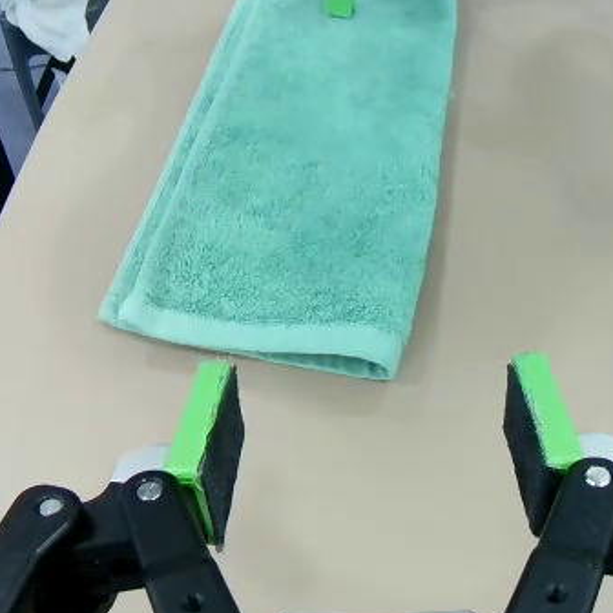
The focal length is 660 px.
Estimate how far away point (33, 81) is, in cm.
143.4
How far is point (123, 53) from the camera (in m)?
0.496
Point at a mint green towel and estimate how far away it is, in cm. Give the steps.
Pixel: (301, 183)
Edges: (180, 128), (438, 179)
Size in the image = sqrt((438 - 180)**2 + (179 - 128)**2) = 263 px
Physical size ~ 18.1 cm
Distance = focal length * physical size / size in the image = 660 * 18.1 / 263 = 45.4 cm
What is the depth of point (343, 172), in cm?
42.2
